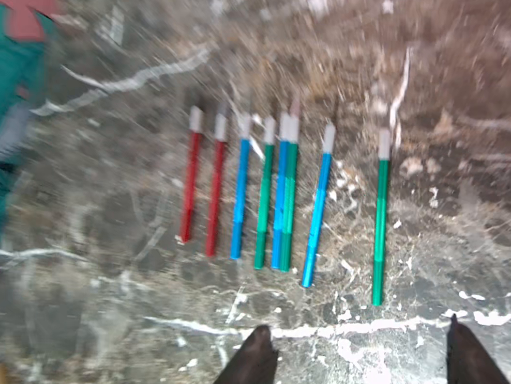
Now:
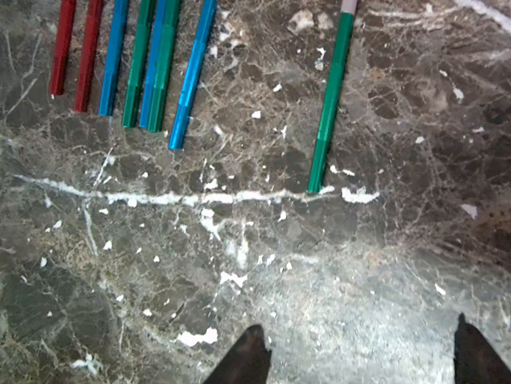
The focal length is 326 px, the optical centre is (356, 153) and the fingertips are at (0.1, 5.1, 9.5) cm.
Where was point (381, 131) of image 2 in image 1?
[502, 258]
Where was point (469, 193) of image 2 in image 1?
out of view
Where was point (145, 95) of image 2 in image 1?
[274, 238]
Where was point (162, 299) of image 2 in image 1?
out of view
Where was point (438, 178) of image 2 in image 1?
out of view
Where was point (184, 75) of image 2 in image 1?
[309, 219]
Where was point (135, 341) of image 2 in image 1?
out of view
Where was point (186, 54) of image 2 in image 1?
[306, 199]
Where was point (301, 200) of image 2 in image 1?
[436, 325]
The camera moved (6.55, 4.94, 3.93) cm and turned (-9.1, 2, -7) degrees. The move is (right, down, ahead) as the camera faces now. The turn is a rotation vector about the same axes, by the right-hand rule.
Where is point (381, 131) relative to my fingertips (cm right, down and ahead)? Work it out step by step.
In image 1: (502, 258)
Lens distortion: small
With the camera's turn undone = (502, 258) rotated by (9.1, -2, 7) degrees = (473, 217)
Parallax in x = 473 - 381 = 92 px
Pixels from centre = 473 - 356 = 117 px
Depth = (focal length * move right - pixels from centre * move ahead) / parallax = (326 * 6.55 - 117 * 3.93) / 92 = (2135.3 - 459.81) / 92 = 1675.49 / 92 = 18.2 cm
Right of the camera = (x - centre x) * depth / focal length = (381 - 356) * 18.2 / 326 = 1.4 cm
Down from the camera = (y - centre y) * depth / focal length = (131 - 153) * 18.2 / 326 = -1.2 cm
Offset = (right, down, depth) - fingertips = (1.4, -1.2, 18.2) - (0.1, 5.1, 9.5) = (1.3, -6.3, 8.7) cm
Is that point where the fingertips would close? no
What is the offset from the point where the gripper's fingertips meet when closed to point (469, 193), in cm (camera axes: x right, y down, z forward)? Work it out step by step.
In image 1: out of view, so can't triangulate
Estimated depth ~ 16.2 cm
Right of the camera ~ 5.6 cm
Down from the camera ~ 1.8 cm
Offset = (right, down, depth) - fingertips = (5.6, 1.8, 16.2) - (0.1, 5.1, 9.5) = (5.5, -3.3, 6.7) cm
Is that point where the fingertips would close? no
